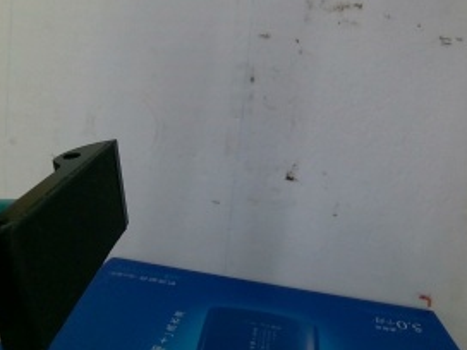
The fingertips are 15.6 cm off the table.
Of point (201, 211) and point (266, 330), point (201, 211) is lower.
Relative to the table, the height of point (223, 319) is 5.5 cm.
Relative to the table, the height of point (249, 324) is 5.6 cm.
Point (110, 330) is 8.0 cm above the table.
